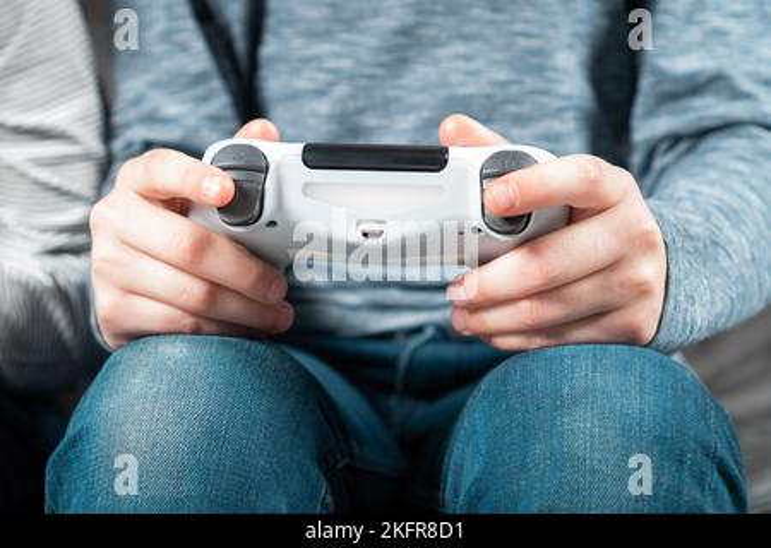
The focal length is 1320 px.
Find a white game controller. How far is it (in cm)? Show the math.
Position in the image: (369, 197)
Opposite edges: (194, 208), (567, 211)
Apparent size = sqrt((567 - 194)^2 + (211 - 208)^2) = 373 px
Actual size: about 15.8 cm
Depth = focal length * actual size / apparent size = 1320 * 15.8 / 373 = 55.9 cm
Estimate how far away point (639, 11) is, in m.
0.70
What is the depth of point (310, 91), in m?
0.71
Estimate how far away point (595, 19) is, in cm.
70.3
